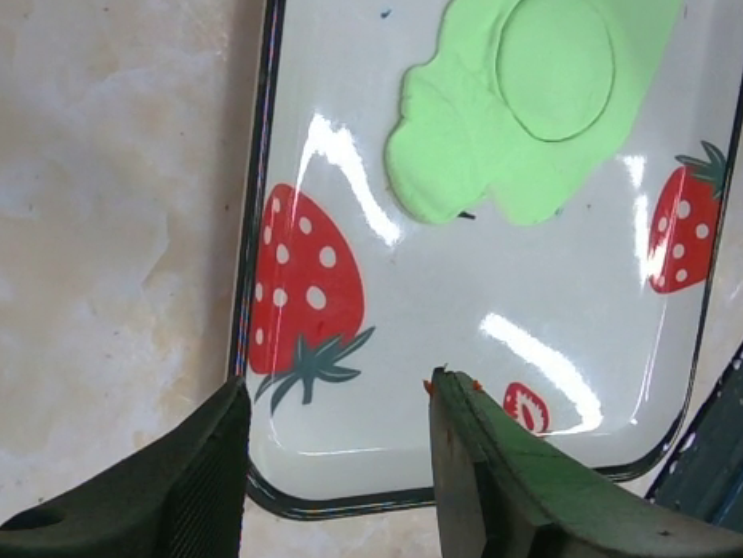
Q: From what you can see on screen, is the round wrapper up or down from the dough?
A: up
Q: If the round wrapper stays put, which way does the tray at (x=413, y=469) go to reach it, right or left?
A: right
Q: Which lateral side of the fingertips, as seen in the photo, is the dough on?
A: right
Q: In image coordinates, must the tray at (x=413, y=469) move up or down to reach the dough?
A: up
